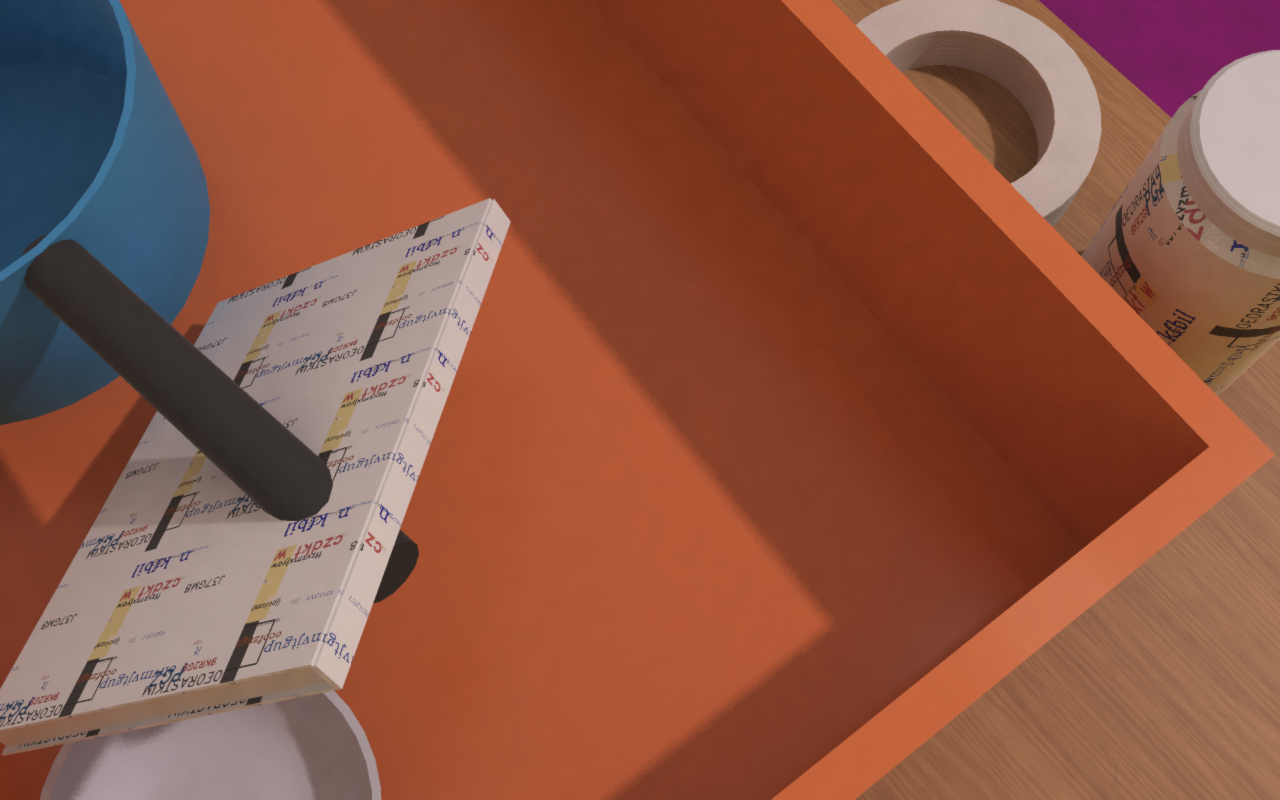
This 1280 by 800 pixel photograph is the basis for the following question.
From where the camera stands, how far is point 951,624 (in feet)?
1.61

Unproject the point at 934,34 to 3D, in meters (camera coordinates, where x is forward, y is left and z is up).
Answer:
(0.561, -0.121, 0.150)

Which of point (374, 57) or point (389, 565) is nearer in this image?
point (389, 565)

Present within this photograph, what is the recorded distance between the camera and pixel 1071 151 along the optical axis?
53.8cm

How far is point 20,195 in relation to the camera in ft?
1.81

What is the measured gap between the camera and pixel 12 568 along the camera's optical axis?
19.63 inches

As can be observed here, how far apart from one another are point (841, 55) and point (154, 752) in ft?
1.08

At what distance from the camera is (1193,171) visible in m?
0.41

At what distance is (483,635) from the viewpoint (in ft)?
1.61

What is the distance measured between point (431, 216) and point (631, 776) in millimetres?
234

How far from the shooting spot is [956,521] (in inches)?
19.89

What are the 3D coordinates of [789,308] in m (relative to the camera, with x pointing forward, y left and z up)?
(0.537, -0.059, 0.036)

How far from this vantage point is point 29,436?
51.7cm

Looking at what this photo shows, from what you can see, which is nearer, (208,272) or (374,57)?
(208,272)

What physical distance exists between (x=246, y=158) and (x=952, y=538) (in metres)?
0.32

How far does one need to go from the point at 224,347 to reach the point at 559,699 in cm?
17.3

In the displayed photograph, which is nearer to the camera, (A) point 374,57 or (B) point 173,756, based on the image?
(B) point 173,756

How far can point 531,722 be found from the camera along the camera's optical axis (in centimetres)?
47.9

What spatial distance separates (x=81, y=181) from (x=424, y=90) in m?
0.14

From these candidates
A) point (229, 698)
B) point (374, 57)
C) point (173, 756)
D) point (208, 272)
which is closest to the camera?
point (229, 698)

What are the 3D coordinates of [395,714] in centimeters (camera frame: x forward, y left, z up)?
(48.0, 8.6, -11.0)

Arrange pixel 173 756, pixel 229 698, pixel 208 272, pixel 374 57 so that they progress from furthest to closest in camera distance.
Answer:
pixel 374 57, pixel 208 272, pixel 173 756, pixel 229 698

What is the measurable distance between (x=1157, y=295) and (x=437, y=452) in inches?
10.31
